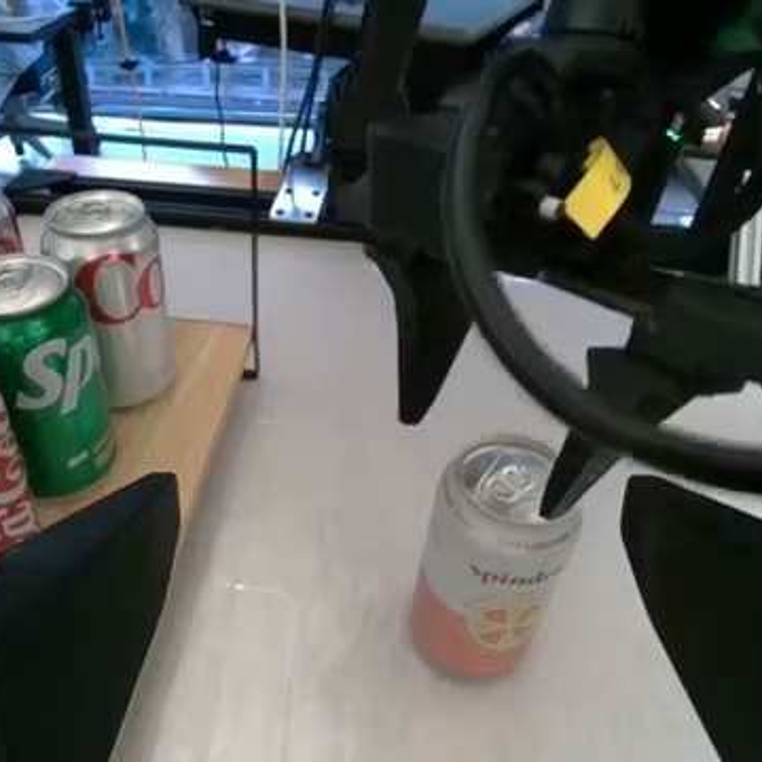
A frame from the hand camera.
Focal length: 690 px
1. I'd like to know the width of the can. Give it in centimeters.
Around 6.2 centimeters across.
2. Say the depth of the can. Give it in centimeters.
Roughly 29.4 centimeters.
